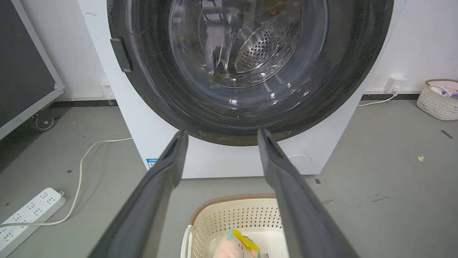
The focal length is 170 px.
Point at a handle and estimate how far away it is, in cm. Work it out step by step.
Pixel: (121, 54)
Edges: (116, 38), (128, 72)
Apparent size = √((128 − 116)² + (72 − 38)²) = 36 px
Physical size ≈ 6.0 cm
Distance = focal length × physical size ÷ apparent size = 170 × 6.0 ÷ 36 = 28.3 cm
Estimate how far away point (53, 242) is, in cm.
48.5
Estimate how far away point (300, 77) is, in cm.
39.3
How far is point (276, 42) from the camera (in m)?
0.386
